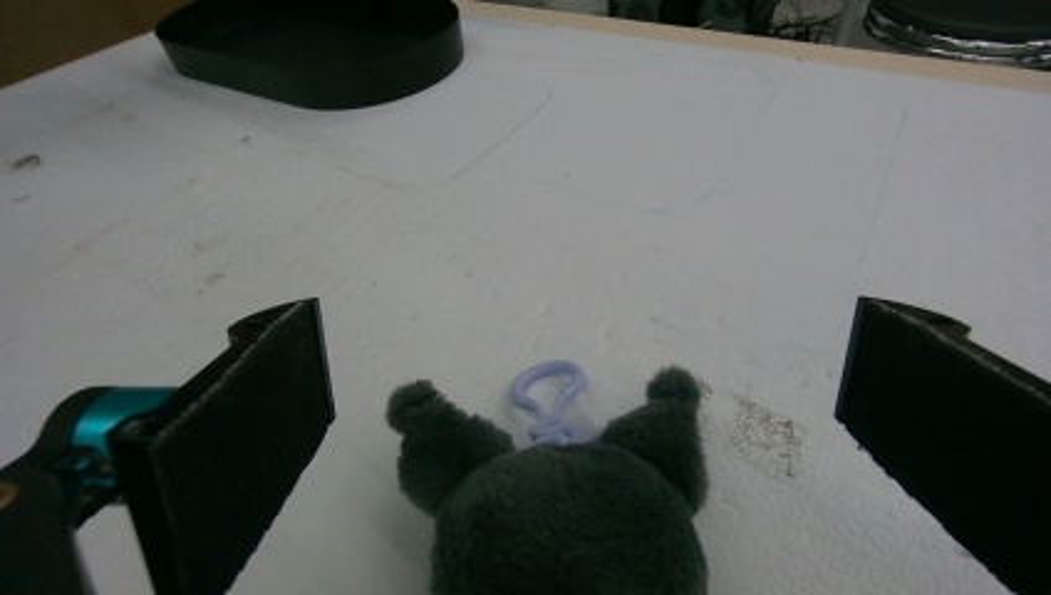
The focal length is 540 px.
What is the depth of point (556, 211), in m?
0.272
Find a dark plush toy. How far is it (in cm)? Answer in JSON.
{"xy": [563, 519], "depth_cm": 11.4}
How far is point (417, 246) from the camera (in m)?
0.264
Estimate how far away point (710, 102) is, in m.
0.336
